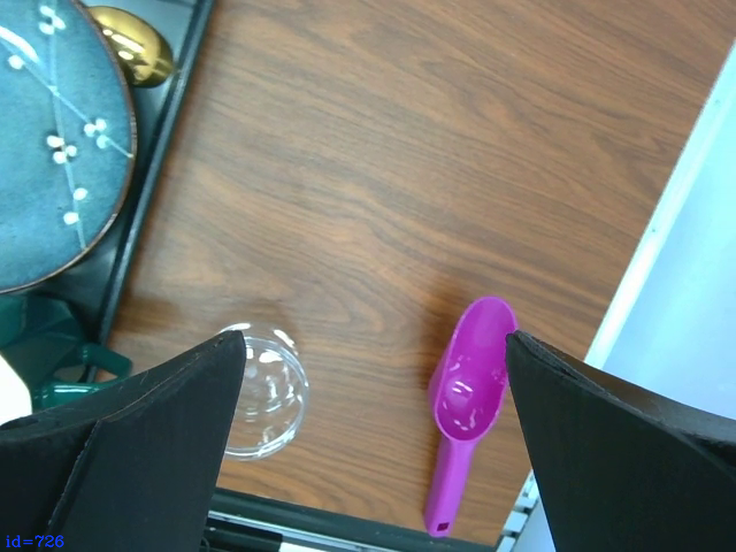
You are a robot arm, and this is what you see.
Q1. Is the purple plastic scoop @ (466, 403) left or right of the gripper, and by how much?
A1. 7.6 cm to the right

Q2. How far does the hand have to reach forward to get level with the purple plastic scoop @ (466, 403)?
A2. 8.4 cm

